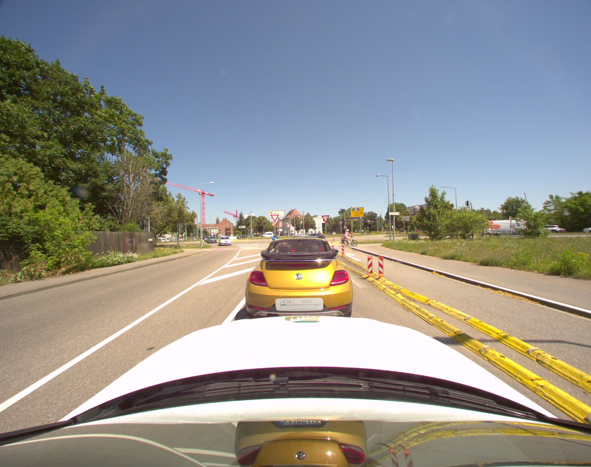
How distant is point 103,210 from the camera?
1796cm

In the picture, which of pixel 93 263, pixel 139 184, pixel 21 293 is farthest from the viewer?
pixel 139 184

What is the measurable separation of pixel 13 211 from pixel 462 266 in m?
19.2

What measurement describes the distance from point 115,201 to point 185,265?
11074 millimetres

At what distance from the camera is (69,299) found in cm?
598

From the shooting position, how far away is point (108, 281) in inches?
330

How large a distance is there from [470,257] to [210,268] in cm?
1192

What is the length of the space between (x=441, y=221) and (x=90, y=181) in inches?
1224

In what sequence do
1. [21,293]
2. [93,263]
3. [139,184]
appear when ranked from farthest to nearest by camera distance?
1. [139,184]
2. [93,263]
3. [21,293]

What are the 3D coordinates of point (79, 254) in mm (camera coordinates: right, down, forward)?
(-10116, 1026, 10176)

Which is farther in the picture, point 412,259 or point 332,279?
point 412,259

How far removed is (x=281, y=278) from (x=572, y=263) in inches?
332

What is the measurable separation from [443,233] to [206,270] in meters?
23.5

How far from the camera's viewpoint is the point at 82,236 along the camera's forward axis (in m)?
11.0

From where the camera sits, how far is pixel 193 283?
736 centimetres

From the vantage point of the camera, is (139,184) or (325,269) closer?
(325,269)

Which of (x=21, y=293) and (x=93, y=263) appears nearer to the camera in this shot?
(x=21, y=293)

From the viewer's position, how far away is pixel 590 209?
138 feet

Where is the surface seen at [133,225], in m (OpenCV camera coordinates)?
(-11.63, -0.47, 15.43)

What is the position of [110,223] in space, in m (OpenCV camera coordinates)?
(-12.98, -0.61, 15.16)

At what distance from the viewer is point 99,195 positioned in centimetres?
1872

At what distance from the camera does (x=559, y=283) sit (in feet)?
18.2

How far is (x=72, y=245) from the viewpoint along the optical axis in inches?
418
